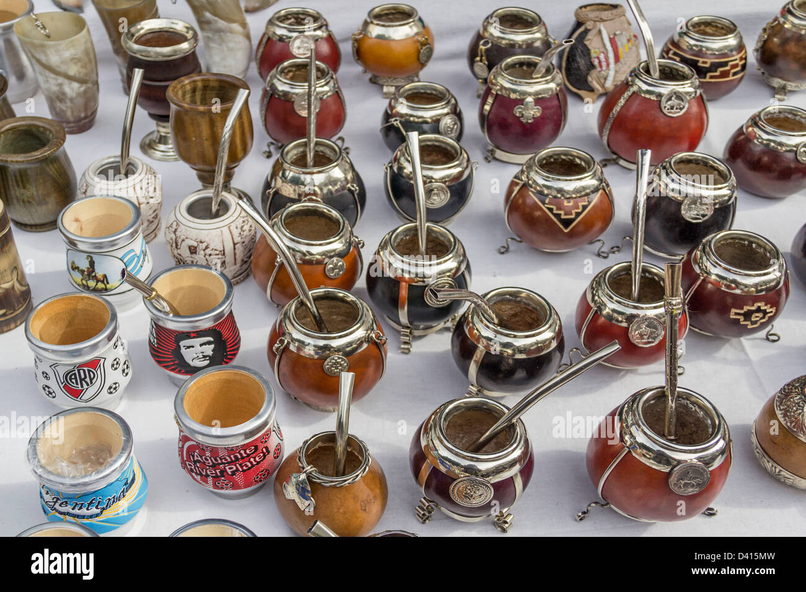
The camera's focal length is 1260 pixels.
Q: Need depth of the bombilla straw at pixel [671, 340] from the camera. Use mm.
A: 756 millimeters
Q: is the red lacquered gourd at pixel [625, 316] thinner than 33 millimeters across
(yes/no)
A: no
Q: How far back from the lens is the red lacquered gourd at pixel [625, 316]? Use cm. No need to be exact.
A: 85 centimeters
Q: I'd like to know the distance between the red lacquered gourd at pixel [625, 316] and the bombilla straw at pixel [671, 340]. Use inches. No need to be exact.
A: 4 inches
